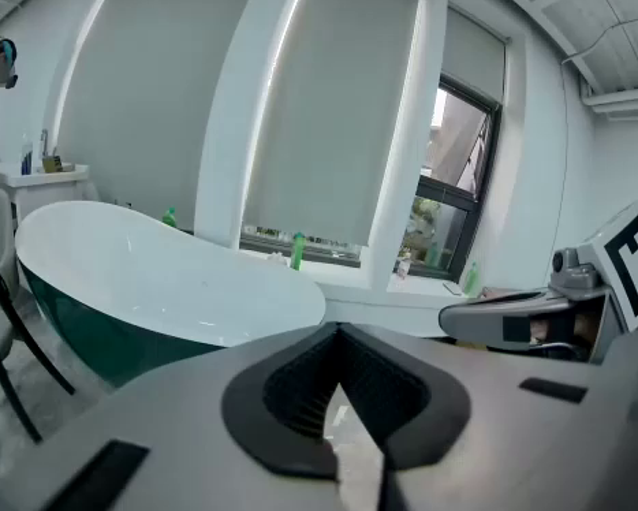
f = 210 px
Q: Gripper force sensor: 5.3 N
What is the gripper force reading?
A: 5.3 N
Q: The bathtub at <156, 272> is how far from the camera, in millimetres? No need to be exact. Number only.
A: 914
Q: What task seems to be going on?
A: Possibly bathroom tidying or cleaning; unclear
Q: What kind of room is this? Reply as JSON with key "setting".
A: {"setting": "indoor room with white walls and windows"}
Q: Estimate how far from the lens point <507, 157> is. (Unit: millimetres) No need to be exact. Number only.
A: 974
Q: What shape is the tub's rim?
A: The tub's rim is a long oval.
